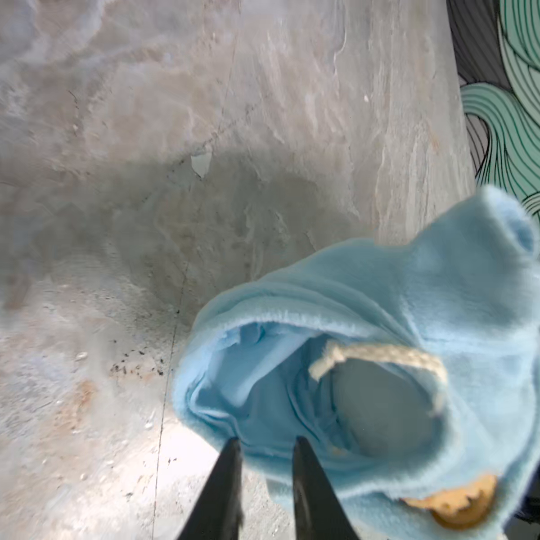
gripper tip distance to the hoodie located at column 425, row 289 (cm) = 7
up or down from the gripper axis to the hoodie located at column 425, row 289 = up
